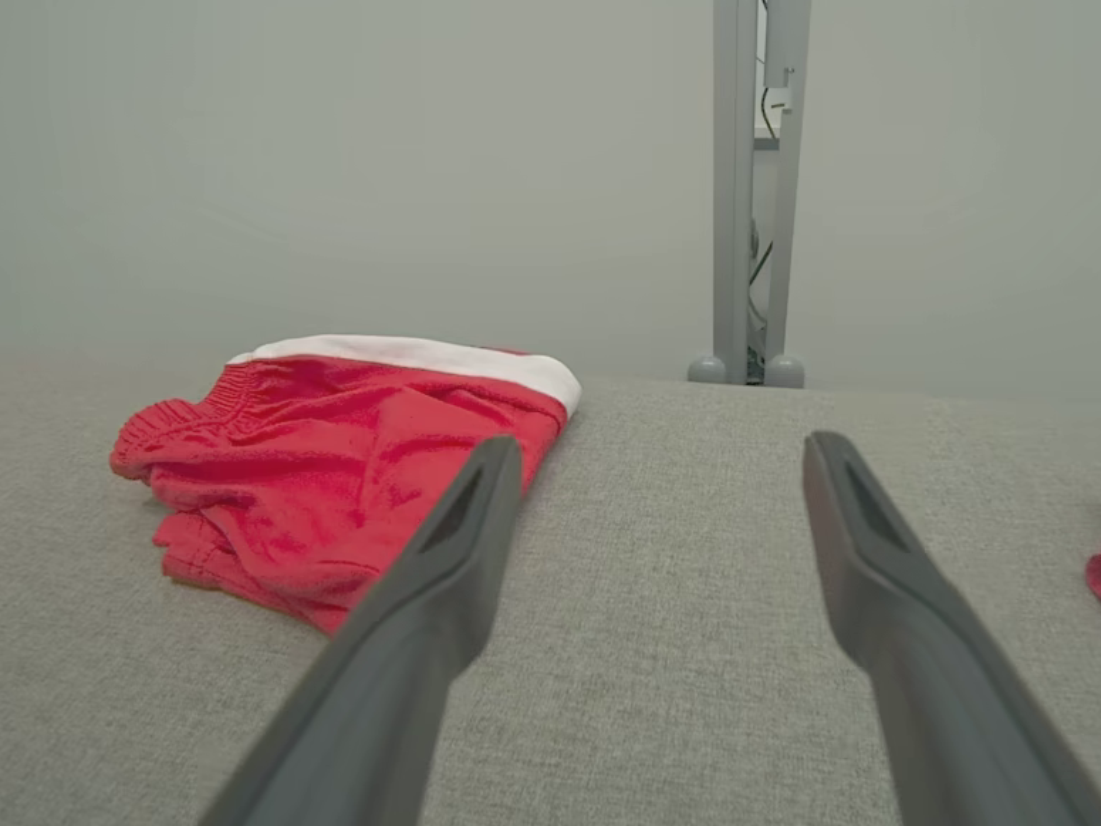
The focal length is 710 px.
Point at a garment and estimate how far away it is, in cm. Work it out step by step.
Pixel: (301, 467)
Endpoints: (163, 562), (532, 355)
Apparent size = sqrt((532 - 163)**2 + (562 - 355)**2) = 423 px
Actual size ~ 17.3 cm
Distance = focal length * actual size / apparent size = 710 * 17.3 / 423 = 29.0 cm
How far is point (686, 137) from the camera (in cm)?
60.1
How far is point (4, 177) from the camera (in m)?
0.702
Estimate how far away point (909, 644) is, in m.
0.073
